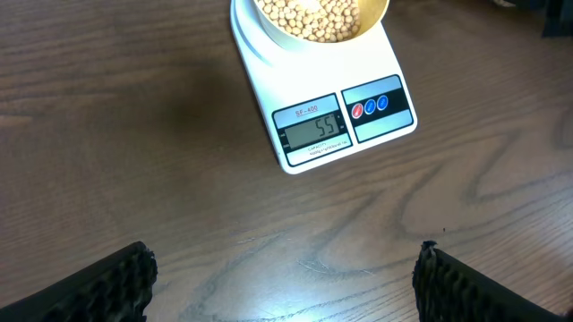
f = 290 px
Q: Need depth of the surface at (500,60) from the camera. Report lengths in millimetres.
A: about 349 millimetres
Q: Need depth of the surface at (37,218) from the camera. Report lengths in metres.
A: about 0.25 metres
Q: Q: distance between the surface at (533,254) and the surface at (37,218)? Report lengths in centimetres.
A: about 49 centimetres
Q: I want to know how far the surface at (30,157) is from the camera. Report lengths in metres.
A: about 0.25 metres
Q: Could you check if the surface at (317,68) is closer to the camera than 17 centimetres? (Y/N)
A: N
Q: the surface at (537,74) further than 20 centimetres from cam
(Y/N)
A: Y
